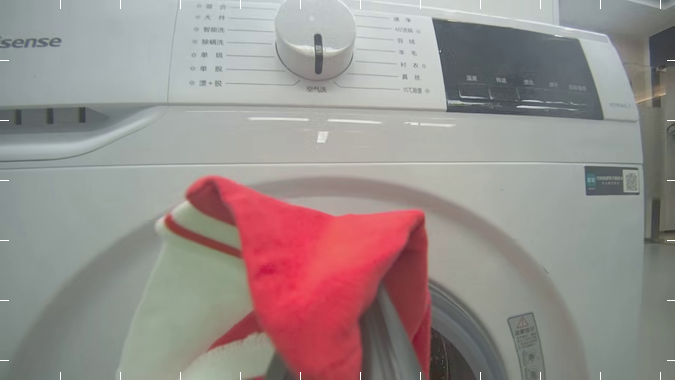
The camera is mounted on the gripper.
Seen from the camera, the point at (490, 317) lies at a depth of 8.1 inches.
